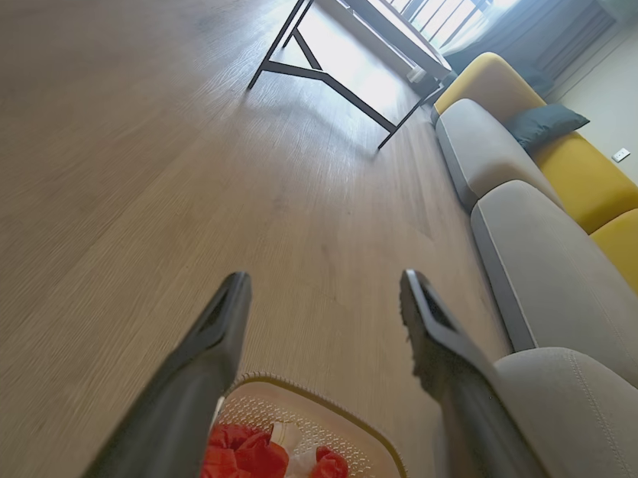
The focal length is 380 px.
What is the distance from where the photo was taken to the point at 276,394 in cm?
50.2

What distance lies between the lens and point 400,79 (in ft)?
10.30

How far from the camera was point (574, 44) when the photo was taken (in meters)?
2.94

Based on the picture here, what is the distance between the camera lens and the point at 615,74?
2552 mm

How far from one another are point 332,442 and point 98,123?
0.79 metres

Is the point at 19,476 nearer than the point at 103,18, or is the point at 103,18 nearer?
the point at 19,476

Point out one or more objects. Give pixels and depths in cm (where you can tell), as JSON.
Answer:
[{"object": "black-legged table", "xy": [348, 55]}, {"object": "basket", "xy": [309, 419], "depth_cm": 52.5}]

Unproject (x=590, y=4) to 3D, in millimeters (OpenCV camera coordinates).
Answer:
(2144, -1860, 2750)

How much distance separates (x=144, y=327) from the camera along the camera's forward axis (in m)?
0.59

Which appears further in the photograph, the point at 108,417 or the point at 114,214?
the point at 114,214

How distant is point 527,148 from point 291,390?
2.42 m

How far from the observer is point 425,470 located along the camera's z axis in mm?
725

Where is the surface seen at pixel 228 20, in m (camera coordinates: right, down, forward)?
(-0.403, -0.971, 1.646)

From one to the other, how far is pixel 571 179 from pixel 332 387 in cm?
199.4

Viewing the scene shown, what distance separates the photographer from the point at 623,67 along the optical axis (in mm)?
2525

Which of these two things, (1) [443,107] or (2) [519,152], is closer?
(2) [519,152]

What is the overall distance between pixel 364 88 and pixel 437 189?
821mm

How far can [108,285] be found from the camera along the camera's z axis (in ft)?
1.98
